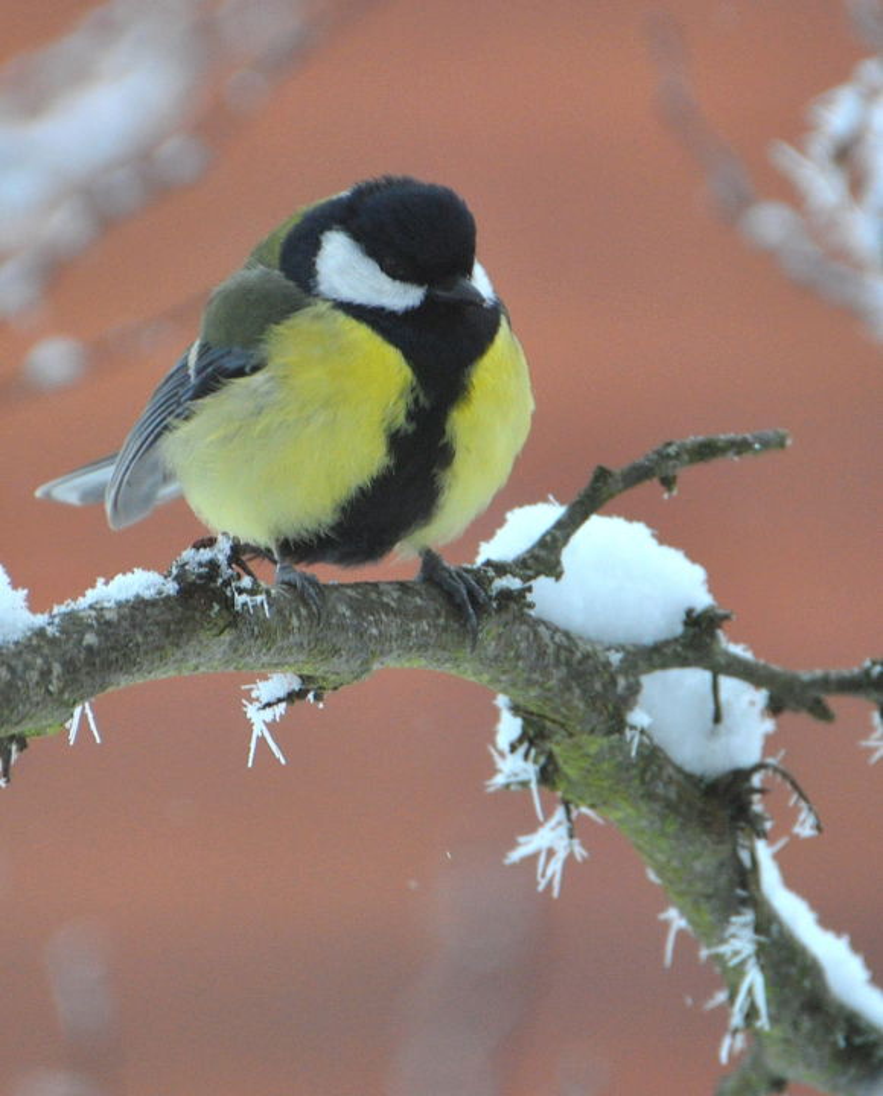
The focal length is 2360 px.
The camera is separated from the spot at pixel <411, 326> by 40.3 cm.
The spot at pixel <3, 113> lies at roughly 43.9 cm from the camera.
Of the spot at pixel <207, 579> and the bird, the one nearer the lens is the spot at pixel <207, 579>.
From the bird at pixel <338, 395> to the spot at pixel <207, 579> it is 9.2 cm.
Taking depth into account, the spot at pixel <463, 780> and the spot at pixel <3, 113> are 20.7 cm apart.
